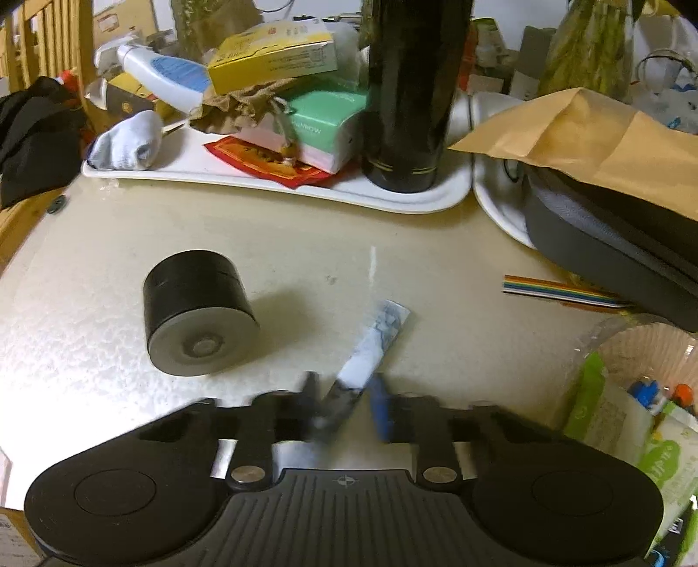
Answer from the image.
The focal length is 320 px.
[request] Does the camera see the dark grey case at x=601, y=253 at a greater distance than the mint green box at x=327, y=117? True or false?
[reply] false
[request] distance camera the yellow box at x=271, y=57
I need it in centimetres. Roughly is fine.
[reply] The yellow box at x=271, y=57 sits about 18 centimetres away.
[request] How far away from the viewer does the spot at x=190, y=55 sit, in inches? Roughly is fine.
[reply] Looks like 12 inches.
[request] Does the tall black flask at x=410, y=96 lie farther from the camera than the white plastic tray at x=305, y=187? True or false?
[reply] false
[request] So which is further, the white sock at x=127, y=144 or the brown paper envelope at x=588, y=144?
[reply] The white sock is further away.
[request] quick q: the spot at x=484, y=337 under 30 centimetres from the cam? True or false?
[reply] true
